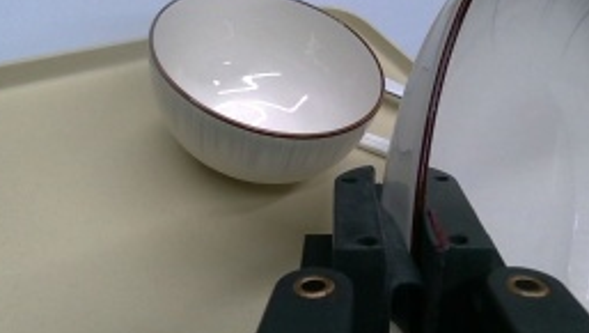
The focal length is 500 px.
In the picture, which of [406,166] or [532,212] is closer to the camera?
[406,166]

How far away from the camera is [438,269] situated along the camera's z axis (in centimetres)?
7.7

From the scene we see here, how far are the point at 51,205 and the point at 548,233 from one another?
9.68 inches

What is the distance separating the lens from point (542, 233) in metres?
0.201

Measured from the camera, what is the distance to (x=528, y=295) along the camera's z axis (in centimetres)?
6.8

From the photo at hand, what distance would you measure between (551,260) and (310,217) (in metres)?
0.154

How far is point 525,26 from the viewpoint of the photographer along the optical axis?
176mm

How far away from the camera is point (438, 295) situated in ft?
0.254

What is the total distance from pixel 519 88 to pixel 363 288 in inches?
5.56

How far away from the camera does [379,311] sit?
7.9 centimetres

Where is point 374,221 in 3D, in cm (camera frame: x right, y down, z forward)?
(1.5, 1.0, 9.0)

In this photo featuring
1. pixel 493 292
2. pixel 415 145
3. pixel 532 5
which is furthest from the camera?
pixel 532 5

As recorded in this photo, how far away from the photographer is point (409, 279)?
0.271 feet

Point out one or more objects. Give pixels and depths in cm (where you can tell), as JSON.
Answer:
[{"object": "matte tray", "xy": [28, 253], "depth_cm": 25.0}, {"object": "bowl", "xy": [264, 81]}]

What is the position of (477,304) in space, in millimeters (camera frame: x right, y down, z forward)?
(29, 22, 75)

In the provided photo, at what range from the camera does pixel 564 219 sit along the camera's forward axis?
208 millimetres

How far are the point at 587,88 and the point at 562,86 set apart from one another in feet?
0.049

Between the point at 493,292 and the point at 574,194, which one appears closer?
the point at 493,292
